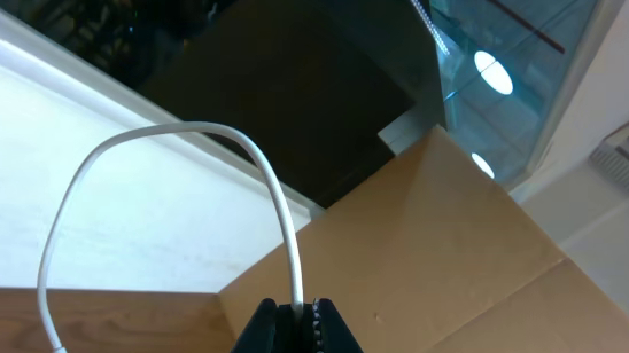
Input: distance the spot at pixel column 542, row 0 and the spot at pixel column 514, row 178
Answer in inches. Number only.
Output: 44
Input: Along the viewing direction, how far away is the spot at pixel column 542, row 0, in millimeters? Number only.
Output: 2409
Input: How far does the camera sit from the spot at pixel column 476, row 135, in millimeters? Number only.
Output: 3219
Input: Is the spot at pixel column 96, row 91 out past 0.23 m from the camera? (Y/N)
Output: Y
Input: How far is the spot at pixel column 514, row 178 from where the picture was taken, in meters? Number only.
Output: 2.39
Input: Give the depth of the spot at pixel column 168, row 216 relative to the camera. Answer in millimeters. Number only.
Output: 644
